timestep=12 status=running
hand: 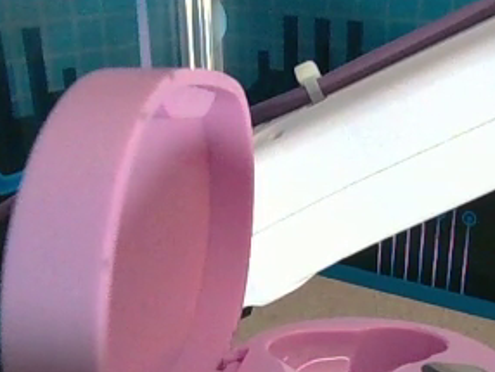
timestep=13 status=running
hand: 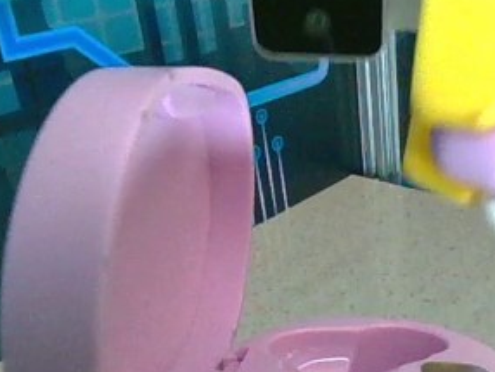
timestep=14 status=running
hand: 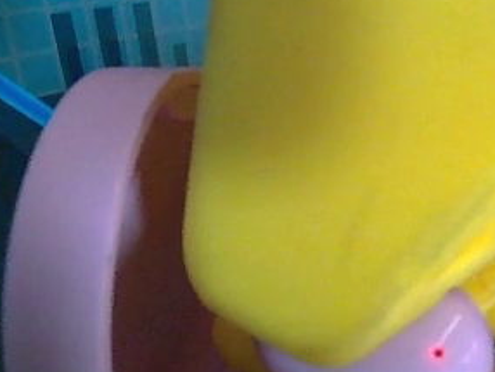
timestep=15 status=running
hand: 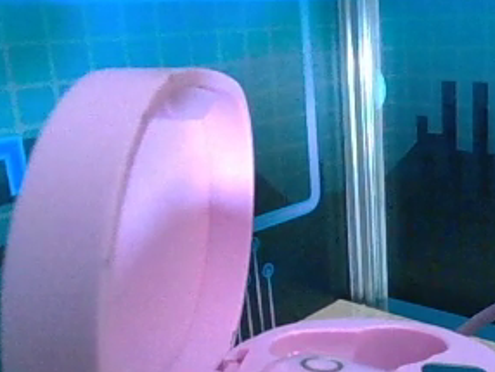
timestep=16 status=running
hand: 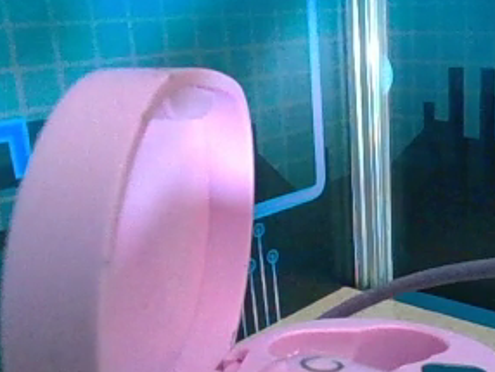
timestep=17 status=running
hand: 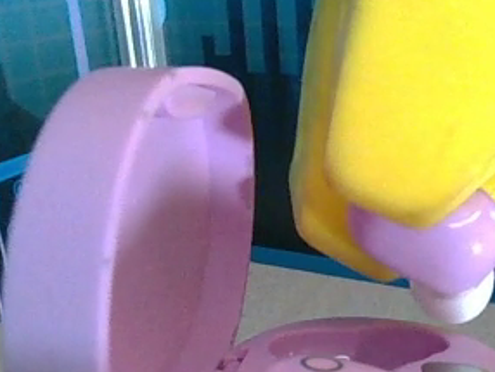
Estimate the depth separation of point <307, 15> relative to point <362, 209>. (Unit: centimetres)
about 64.8 cm

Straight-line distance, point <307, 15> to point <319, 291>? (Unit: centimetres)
about 29.8 cm

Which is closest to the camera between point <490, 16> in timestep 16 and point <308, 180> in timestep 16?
point <490, 16> in timestep 16

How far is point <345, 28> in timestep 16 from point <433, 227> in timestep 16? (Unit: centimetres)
about 28.1 cm

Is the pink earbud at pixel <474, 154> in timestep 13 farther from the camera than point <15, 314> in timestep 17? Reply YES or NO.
YES

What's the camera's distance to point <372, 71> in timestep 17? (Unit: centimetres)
about 7.5 cm

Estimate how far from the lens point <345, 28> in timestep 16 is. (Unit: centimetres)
about 85.3 cm

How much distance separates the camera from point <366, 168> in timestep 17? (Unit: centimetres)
about 7.6 cm

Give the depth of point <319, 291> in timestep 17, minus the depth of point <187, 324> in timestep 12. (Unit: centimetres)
63.4 cm

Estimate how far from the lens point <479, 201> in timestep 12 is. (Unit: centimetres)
about 72.2 cm

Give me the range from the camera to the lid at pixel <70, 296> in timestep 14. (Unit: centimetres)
about 4.8 cm

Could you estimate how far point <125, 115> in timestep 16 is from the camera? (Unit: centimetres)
about 6.6 cm

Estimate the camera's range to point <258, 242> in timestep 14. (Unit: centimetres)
about 4.6 cm

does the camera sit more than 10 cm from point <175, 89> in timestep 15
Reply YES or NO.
NO

